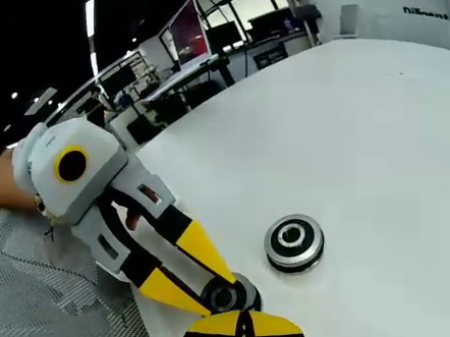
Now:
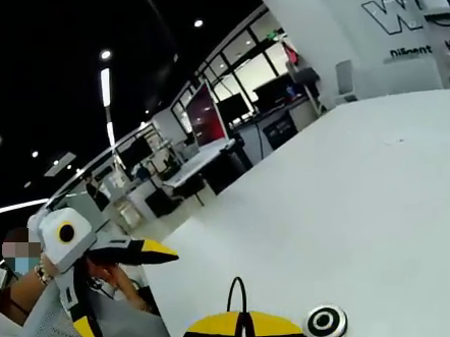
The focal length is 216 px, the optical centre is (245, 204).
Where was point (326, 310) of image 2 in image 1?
[297, 221]
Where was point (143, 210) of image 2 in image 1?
[124, 137]
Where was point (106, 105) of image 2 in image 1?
[90, 35]
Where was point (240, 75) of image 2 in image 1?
[237, 6]
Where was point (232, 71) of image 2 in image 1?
[229, 2]
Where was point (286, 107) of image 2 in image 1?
[281, 38]
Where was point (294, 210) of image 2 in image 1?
[272, 118]
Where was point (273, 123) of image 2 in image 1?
[265, 53]
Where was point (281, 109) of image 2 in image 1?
[275, 40]
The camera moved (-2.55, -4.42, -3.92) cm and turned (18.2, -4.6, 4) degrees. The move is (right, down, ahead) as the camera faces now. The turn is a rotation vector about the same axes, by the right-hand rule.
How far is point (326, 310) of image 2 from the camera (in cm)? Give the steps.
Same point in image 1: (297, 221)
Lens distortion: too large to triangulate
Depth ≈ 17.8 cm
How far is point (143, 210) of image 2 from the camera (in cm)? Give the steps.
Same point in image 1: (124, 137)
Lens distortion: too large to triangulate
Depth ≈ 338.2 cm
